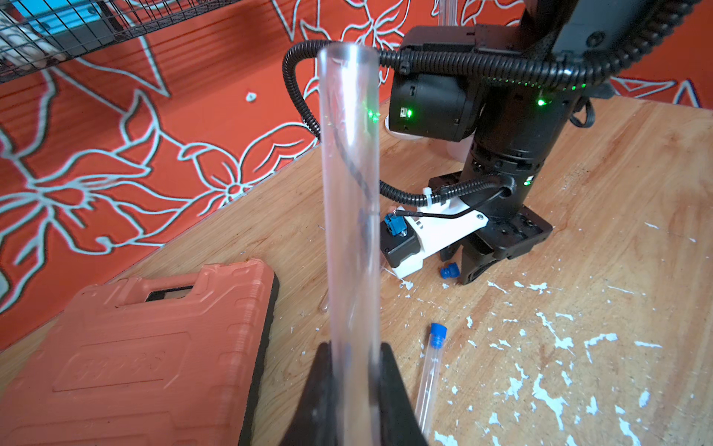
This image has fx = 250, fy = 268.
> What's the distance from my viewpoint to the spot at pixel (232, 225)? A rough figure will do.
Close to 45 centimeters.
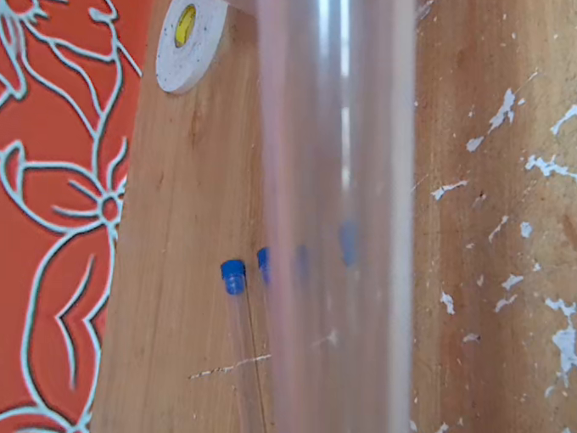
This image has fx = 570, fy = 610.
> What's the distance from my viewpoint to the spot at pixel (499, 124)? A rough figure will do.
Close to 25 centimeters.
